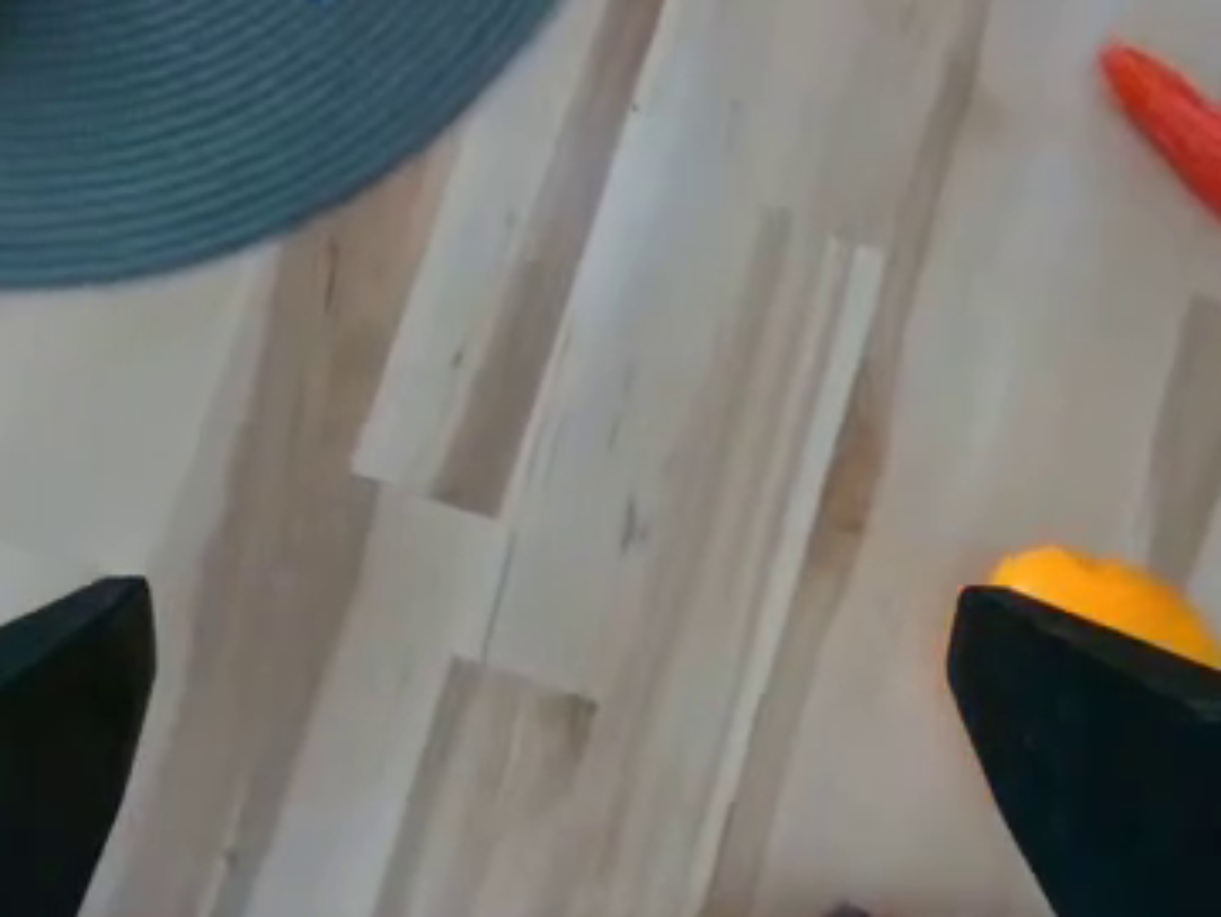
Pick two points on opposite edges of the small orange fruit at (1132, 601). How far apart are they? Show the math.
Actual size ≈ 5.1 cm
Edge pixels: (1014, 555), (1212, 632)
Size in the image = √((1212 - 1014)² + (632 - 555)²) = 212 px
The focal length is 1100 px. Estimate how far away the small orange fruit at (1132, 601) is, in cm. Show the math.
Distance = focal length × actual size / size in the image = 1100 × 5.1 / 212 = 26.5 cm
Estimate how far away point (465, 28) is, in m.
0.321
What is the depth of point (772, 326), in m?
0.319
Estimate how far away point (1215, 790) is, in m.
0.075
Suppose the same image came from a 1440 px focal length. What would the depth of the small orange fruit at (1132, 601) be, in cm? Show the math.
Distance = focal length × actual size / size in the image = 1440 × 5.1 / 212 = 34.6 cm
